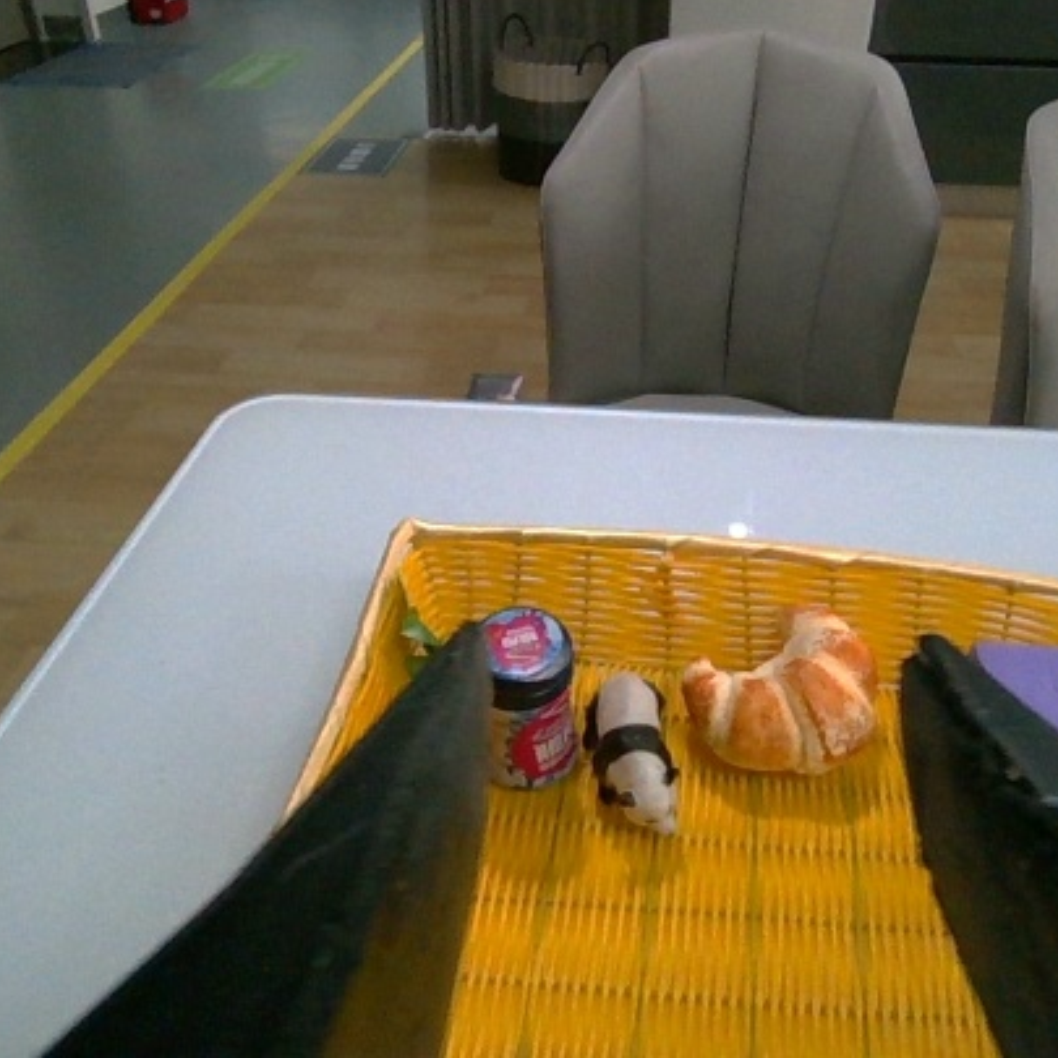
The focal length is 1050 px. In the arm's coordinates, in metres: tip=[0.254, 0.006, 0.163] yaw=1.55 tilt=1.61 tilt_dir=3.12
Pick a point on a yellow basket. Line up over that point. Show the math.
Yellow basket: pixel (805, 954)
Where the gripper would land: below the picture
Gap right in the picture: about 0.090 m
Gap up in the picture: about 0.199 m
Picture right, in the arm's axes = (cos(yaw), sin(yaw)) = (cos(1.55), sin(1.55)) = (0.021, 1.000)
Picture up, in the arm's axes = (-sin(yaw), cos(yaw)) = (-1.000, 0.021)
Move = gap right * picture right + gap up * picture up = 0.090 * (0.021, 1.000) + 0.199 * (-1.000, 0.021) = (-0.197, 0.094) m
New position = tip + move = (0.254, 0.006) + (-0.197, 0.094) = (0.057, 0.100) m
Distance to move = sqrt((-0.197)^2 + 0.094^2) = 0.218 m
Lined up before moving (within 0.02 m)? 0.218 >= 0.02, so no
